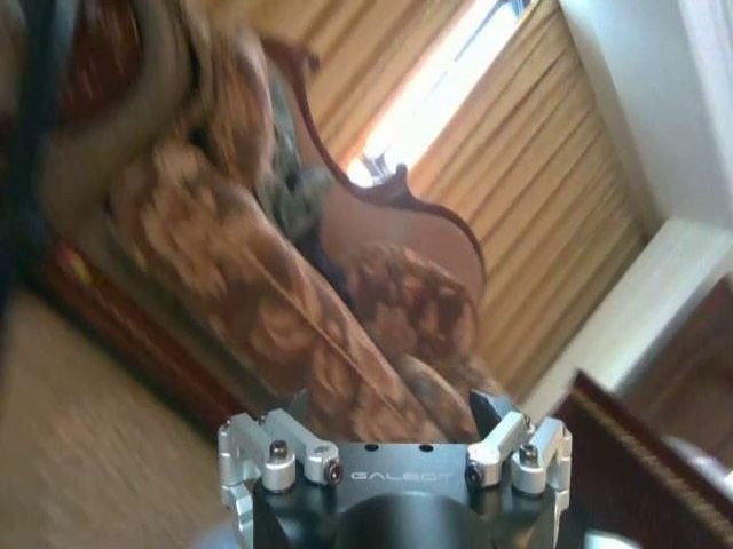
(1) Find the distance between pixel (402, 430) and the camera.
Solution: Roughly 42.0 inches.
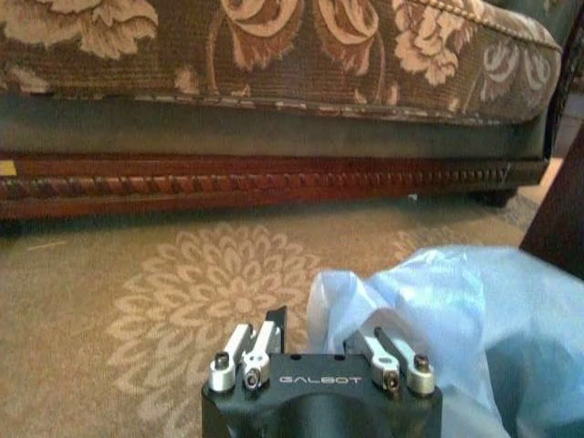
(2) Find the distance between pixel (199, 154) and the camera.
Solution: Roughly 23.1 inches.
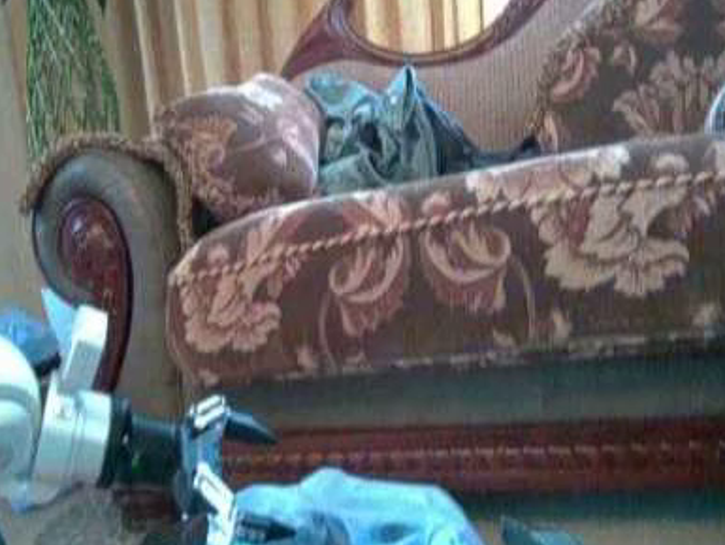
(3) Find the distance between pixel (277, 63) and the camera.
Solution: Roughly 102.0 inches.
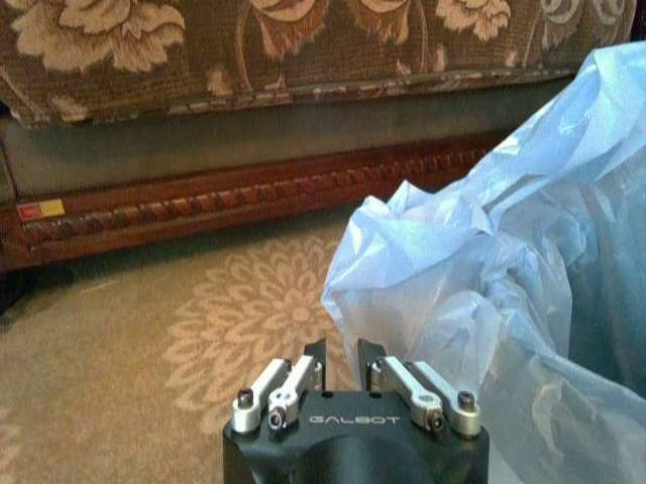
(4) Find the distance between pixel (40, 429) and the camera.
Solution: Roughly 16.5 inches.
